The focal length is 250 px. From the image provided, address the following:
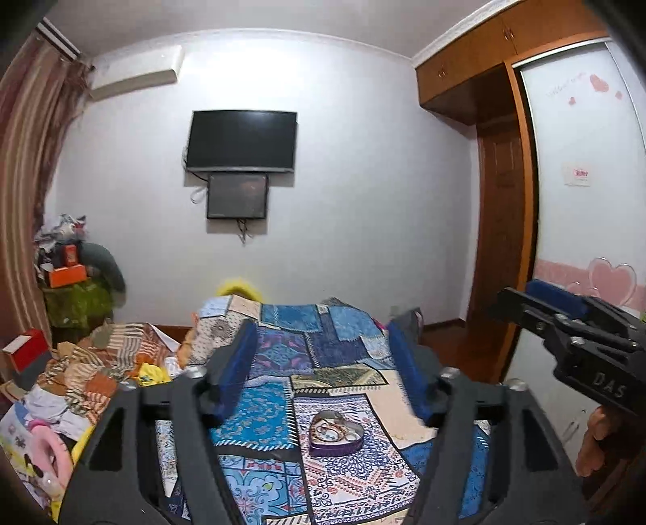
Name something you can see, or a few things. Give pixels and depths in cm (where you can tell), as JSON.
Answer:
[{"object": "patchwork bedspread", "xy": [279, 408], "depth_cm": 45.8}, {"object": "wardrobe", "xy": [582, 170]}, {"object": "wall-mounted television", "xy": [241, 140], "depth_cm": 139.4}, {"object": "heart-shaped tin", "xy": [336, 437], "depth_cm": 35.1}]

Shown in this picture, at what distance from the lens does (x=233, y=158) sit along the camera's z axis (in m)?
1.40

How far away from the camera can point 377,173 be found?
1.74m

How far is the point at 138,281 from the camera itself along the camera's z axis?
55.41 inches

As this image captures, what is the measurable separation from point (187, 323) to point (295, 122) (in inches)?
62.16

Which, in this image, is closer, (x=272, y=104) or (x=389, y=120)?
(x=272, y=104)

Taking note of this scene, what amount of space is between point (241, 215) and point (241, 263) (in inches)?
12.83

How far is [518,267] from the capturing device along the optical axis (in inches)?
59.64

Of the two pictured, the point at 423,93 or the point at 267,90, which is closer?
the point at 267,90

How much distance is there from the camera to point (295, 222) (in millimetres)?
1650

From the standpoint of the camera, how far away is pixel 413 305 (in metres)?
2.02

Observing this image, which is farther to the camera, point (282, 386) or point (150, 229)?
point (150, 229)

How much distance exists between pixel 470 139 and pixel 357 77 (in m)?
1.27

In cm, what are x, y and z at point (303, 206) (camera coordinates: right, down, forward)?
(-14.0, -35.8, 164.4)

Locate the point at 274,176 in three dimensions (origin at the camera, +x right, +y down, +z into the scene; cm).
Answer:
(-32.8, -55.6, 156.1)

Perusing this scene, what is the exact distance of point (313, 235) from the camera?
5.559 ft

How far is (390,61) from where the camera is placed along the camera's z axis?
1610 millimetres

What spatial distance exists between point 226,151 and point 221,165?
96mm
